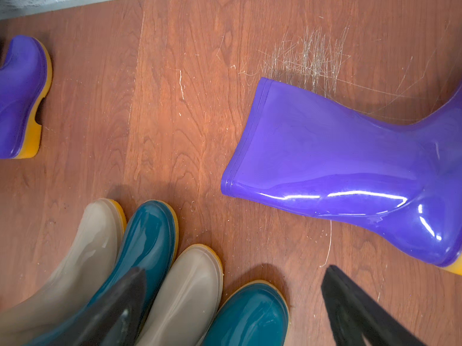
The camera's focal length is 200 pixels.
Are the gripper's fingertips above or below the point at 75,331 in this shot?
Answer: above
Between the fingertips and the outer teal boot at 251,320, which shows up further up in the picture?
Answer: the fingertips
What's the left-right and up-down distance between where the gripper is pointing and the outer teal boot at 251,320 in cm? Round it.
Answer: right by 2 centimetres, down by 18 centimetres
